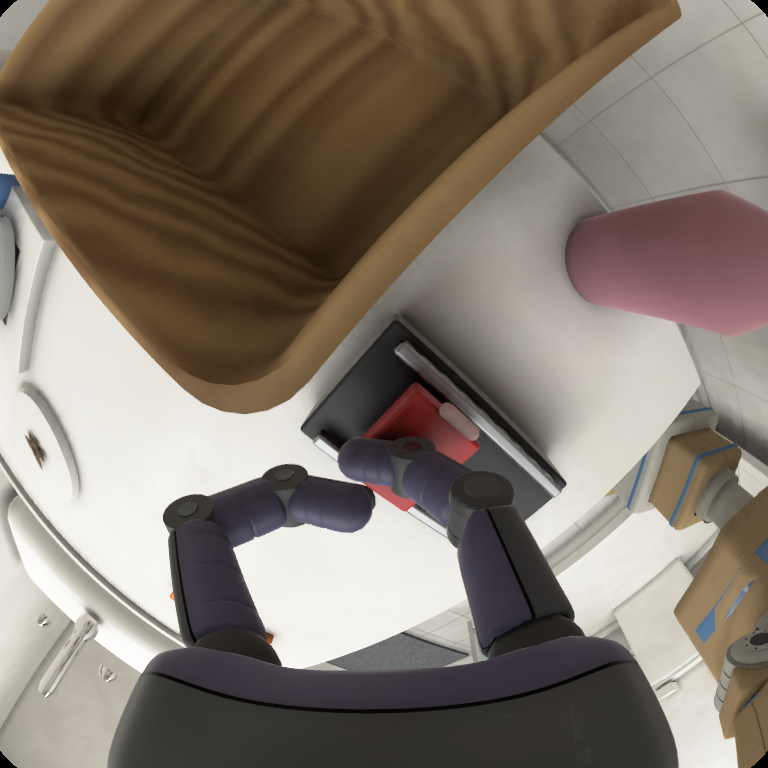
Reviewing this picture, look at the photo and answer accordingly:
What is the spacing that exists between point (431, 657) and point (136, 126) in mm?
2791

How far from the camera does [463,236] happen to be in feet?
0.52

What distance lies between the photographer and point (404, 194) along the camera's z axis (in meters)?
0.14

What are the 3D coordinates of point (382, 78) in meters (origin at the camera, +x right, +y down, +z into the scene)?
(-0.001, -0.171, 0.121)

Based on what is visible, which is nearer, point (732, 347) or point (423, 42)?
point (423, 42)

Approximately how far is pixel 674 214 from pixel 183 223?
0.567ft

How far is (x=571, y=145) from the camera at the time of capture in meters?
0.72

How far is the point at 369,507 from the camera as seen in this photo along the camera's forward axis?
92mm

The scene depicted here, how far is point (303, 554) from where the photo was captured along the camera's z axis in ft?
0.76

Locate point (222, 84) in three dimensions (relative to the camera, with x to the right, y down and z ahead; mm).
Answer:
(-102, -189, 120)

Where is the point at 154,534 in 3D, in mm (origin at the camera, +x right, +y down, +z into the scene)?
(-236, 154, 244)

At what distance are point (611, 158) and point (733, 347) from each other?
2.694 feet

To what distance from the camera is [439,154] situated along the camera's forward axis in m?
0.14

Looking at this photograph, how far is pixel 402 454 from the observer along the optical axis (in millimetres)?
109

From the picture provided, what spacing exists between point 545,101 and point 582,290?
0.15 metres

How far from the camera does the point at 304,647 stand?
29.4 cm

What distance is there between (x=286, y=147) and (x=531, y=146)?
0.458 feet

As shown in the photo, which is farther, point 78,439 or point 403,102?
point 78,439

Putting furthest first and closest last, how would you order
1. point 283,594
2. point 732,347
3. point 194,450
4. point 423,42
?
point 732,347 > point 283,594 > point 194,450 > point 423,42

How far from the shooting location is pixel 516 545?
0.203ft

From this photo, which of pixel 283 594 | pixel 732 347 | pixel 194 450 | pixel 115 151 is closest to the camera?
pixel 115 151

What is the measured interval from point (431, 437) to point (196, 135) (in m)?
0.22

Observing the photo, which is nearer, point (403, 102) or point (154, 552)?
point (403, 102)
